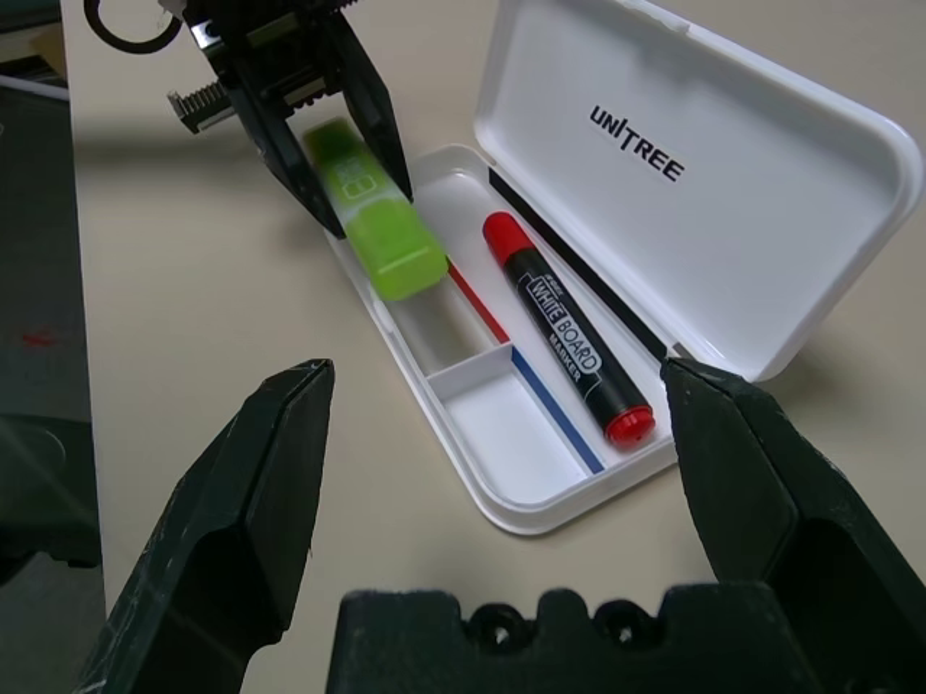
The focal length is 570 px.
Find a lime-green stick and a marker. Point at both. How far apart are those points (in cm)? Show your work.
Lime-green stick: pixel (400, 253), depth ~ 19.2 cm
Marker: pixel (612, 396), depth ~ 18.7 cm
Offset in the image plane ~ 8.5 cm
Depth offset = 19.2 - 18.7 = 0.5 cm
Distance = sqrt(offset in the image plane**2 + depth offset**2) = sqrt(8.5**2 + 0.5**2) = 8.5 cm
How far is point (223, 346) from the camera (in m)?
0.231
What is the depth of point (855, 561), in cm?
7.0
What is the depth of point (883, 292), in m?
0.231
